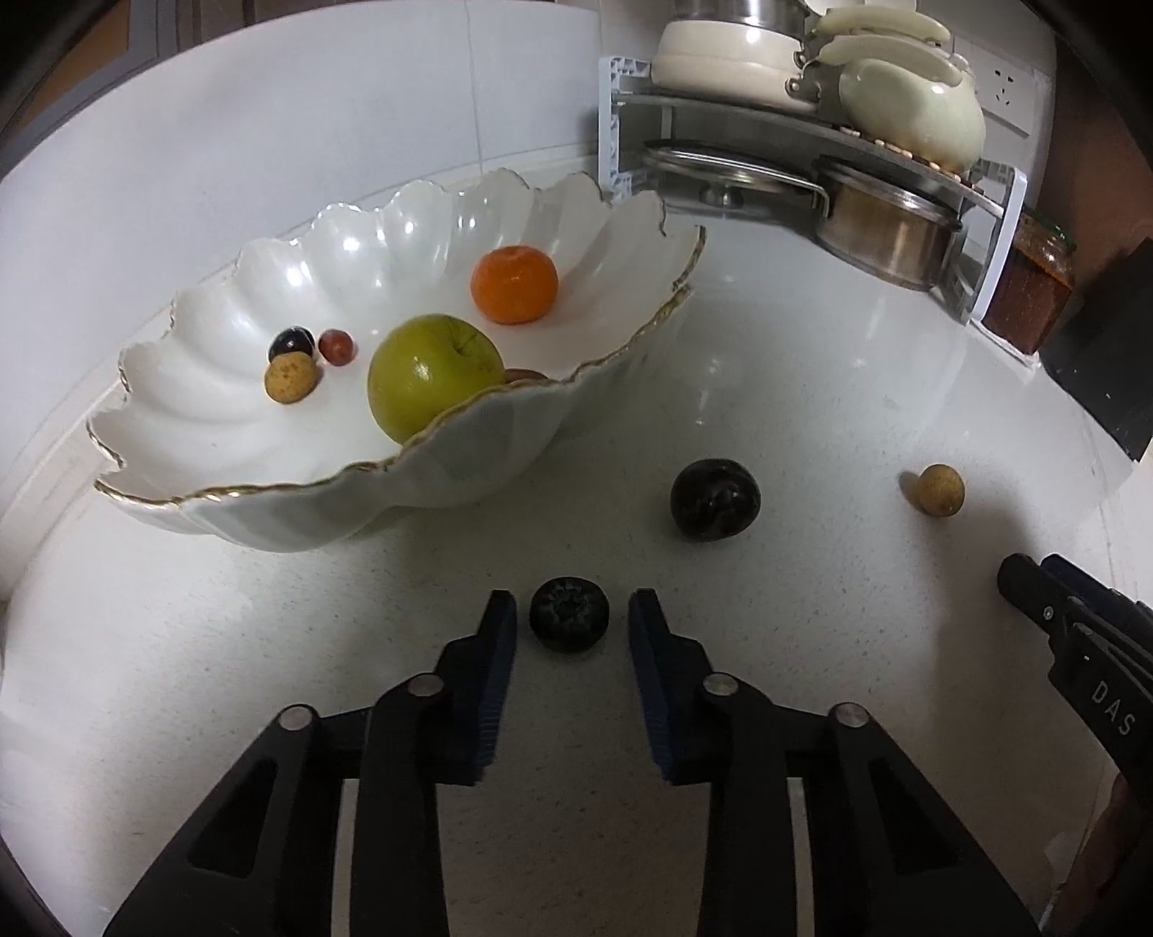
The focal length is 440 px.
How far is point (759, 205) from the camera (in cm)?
42.8
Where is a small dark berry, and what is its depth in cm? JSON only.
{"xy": [568, 615], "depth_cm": 11.6}
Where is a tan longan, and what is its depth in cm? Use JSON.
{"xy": [941, 489], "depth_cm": 13.3}
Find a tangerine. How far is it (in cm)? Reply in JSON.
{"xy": [514, 284], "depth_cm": 19.6}
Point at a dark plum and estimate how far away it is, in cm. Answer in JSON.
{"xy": [715, 500], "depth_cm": 12.9}
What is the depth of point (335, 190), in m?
0.248
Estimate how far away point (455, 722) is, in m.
0.071
